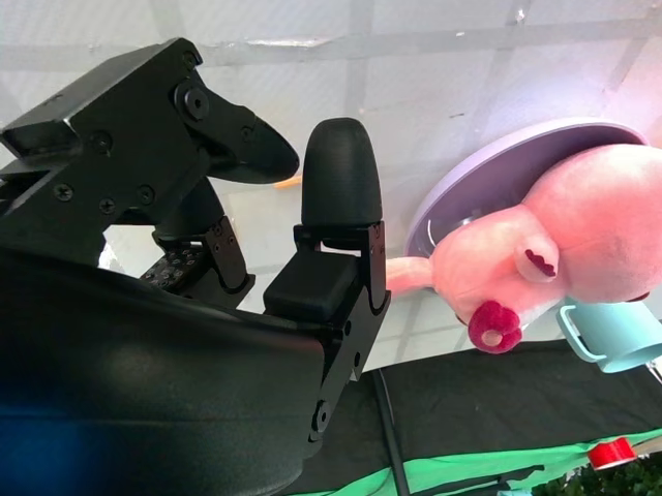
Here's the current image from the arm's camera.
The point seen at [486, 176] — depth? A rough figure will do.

30 cm

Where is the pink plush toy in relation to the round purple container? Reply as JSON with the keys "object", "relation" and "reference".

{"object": "pink plush toy", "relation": "on", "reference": "round purple container"}

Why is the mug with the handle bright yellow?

It's light blue, not yellow.

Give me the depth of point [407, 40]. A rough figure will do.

22 cm

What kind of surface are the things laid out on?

They are on a whitish surface with a faint grid of lines, with black and green material along one side.

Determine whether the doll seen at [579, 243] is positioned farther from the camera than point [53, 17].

yes

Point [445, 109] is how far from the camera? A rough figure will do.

26 cm

